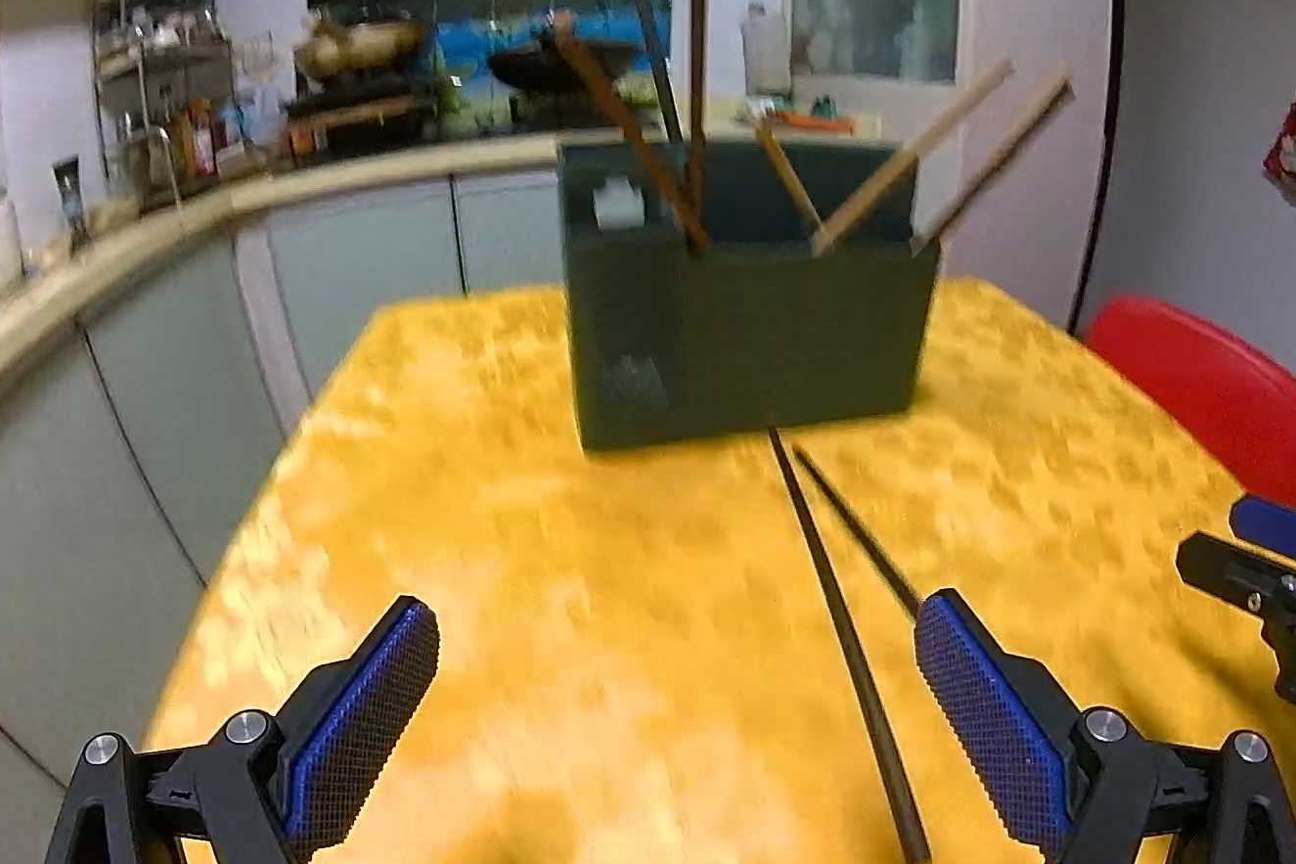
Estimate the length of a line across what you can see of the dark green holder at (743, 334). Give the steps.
Actual size ≈ 16.2 cm
Edge pixels: (744, 141), (763, 430)
Apparent size = √((763 − 744)² + (430 − 141)²) = 290 px
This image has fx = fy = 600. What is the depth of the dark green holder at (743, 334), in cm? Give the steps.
Depth = focal length × actual size ÷ apparent size = 600 × 16.2 ÷ 290 = 33.5 cm
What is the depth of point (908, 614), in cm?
23.6
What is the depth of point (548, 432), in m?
0.351
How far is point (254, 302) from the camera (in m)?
0.903
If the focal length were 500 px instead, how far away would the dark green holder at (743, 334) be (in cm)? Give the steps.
Depth = focal length × actual size ÷ apparent size = 500 × 16.2 ÷ 290 = 27.9 cm
